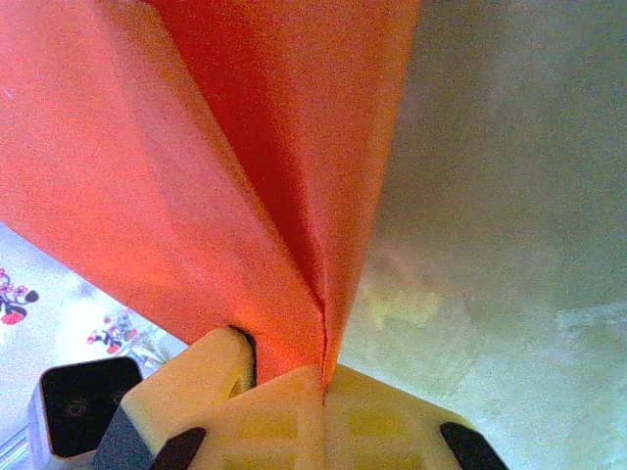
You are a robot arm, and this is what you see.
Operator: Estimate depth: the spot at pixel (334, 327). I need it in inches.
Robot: about 3.3 in
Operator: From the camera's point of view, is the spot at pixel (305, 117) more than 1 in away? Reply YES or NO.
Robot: YES
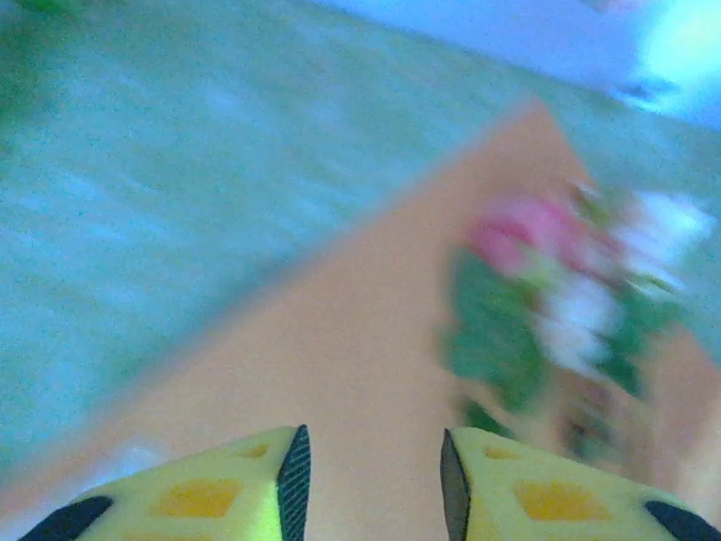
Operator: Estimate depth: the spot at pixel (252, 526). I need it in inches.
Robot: about 2.5 in
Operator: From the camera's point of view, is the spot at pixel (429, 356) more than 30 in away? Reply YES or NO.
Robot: NO
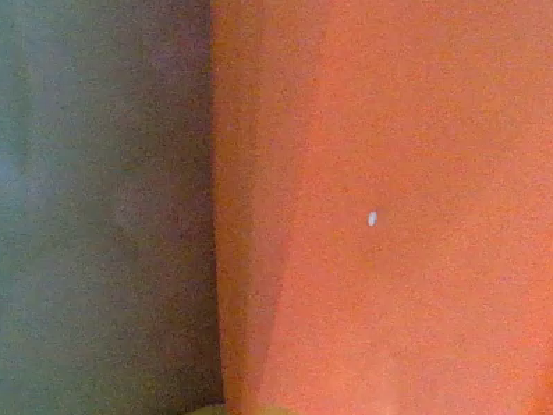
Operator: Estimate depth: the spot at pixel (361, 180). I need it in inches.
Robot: about 3.9 in
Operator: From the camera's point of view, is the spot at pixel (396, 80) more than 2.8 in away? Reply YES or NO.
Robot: YES
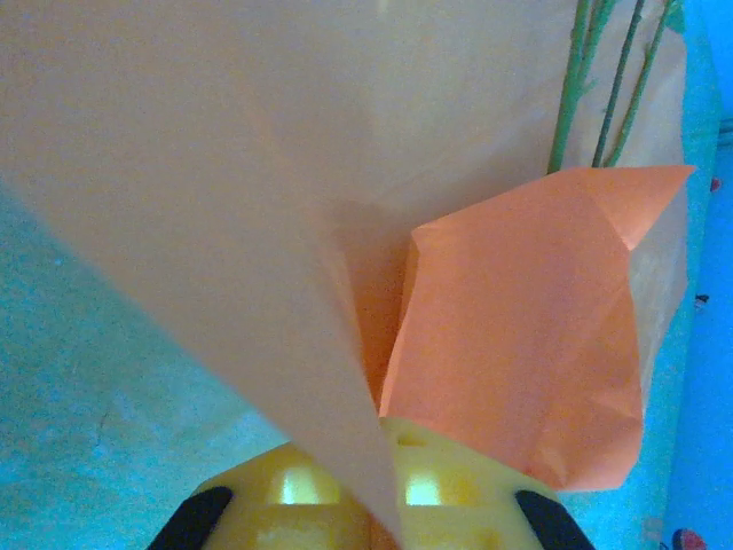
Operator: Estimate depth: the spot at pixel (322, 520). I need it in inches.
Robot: about 2.3 in
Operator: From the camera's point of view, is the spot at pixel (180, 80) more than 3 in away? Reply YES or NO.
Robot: YES
